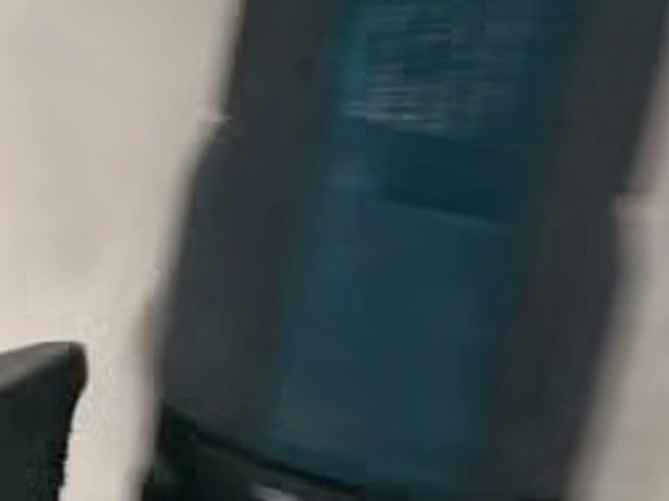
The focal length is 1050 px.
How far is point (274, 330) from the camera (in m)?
0.08
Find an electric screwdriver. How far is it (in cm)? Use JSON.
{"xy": [399, 250], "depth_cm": 7.6}
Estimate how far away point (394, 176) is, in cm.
7.5
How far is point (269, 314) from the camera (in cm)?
7.9
